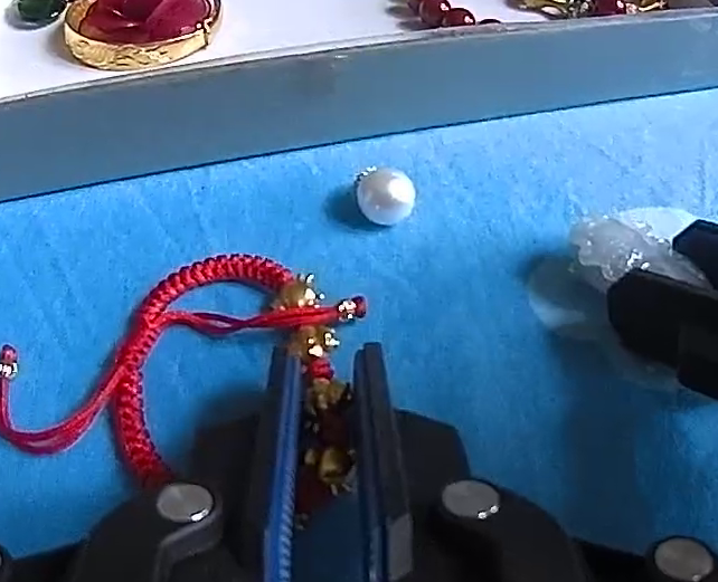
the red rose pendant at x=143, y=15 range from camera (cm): 20.9
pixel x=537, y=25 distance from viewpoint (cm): 17.4
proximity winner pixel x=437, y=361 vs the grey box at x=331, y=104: pixel x=437, y=361
